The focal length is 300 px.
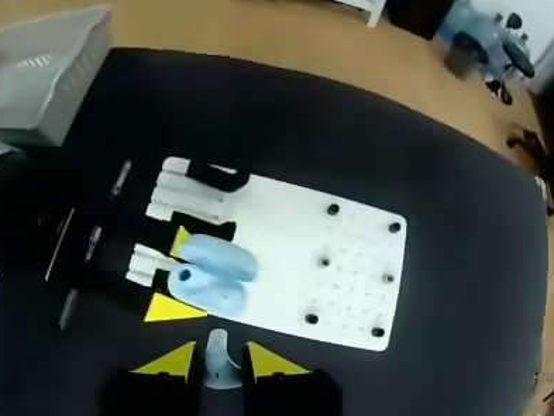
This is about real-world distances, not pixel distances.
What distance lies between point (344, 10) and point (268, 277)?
1.965 metres

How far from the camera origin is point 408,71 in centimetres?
149.1

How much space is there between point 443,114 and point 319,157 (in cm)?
145.5

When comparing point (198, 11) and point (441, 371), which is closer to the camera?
point (441, 371)

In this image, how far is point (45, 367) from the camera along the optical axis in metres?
0.231

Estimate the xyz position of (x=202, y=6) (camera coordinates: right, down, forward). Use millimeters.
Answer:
(-399, -1258, 1492)

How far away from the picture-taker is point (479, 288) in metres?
0.339

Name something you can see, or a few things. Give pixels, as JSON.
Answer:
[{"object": "small pale earbud", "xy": [216, 350]}]

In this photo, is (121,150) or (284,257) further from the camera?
(121,150)

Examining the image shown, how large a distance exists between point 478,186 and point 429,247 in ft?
0.511

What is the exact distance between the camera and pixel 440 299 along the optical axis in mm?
326

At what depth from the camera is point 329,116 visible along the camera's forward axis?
384 mm

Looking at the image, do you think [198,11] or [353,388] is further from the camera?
[198,11]

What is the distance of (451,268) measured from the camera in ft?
1.119

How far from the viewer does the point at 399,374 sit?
0.954ft

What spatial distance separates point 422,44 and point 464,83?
1.228ft

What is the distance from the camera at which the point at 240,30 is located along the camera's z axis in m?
1.435

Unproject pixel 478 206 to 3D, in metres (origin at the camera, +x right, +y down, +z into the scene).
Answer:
(0.308, -0.011, 0.379)
